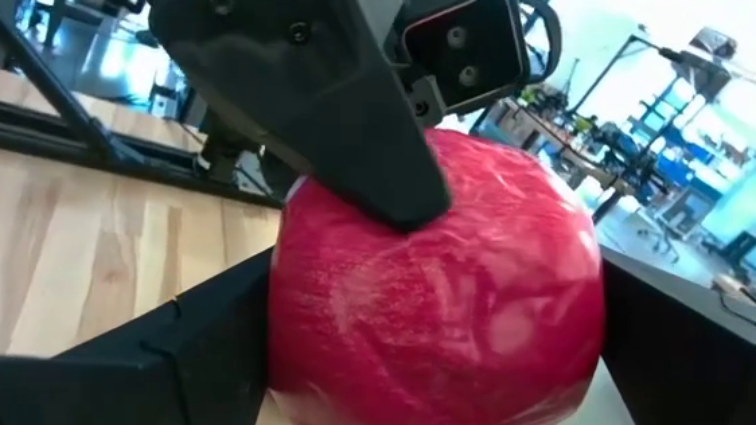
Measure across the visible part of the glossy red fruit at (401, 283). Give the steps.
Real size ≈ 6.3 cm
Opposite edges: (271, 283), (601, 283)
Apparent size = 601 - 271 = 330 px
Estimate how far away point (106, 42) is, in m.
2.439
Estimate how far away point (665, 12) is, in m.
4.115
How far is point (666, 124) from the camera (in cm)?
417.9
